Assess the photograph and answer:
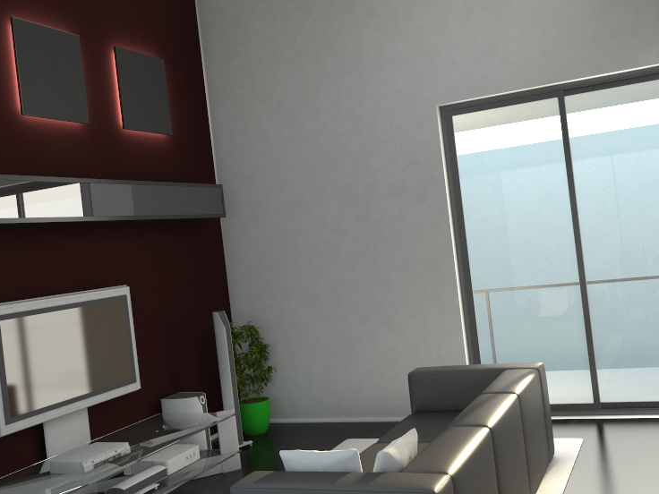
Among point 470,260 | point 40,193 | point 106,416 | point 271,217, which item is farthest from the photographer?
point 271,217

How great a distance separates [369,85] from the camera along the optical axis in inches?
277

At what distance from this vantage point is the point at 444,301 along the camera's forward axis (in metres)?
6.86

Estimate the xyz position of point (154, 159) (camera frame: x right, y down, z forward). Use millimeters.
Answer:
(-1510, -753, 6794)

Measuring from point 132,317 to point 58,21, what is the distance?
2.29 m

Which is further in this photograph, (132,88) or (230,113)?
(230,113)

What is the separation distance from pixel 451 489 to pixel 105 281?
12.1ft

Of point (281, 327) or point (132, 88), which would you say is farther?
point (281, 327)

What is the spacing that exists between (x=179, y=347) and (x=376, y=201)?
2.15m

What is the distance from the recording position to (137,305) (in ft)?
20.9

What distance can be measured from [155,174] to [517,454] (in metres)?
3.92

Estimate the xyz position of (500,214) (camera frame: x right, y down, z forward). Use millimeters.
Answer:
(1435, -276, 6742)

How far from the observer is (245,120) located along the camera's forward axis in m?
7.53

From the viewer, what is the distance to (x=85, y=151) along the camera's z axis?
598cm

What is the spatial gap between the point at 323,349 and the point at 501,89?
2787 mm

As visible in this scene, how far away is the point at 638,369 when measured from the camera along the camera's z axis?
640cm

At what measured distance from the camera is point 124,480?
5.56 m

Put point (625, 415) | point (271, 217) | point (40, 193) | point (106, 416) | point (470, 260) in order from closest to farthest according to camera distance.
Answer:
1. point (40, 193)
2. point (106, 416)
3. point (625, 415)
4. point (470, 260)
5. point (271, 217)

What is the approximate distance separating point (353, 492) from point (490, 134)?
4.28m

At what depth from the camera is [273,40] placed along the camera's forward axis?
24.2 ft

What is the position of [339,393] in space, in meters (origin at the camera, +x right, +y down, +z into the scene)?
(0.09, 1.34, 7.29)

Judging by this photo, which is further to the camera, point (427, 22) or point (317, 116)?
point (317, 116)

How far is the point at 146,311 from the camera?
6.47 meters
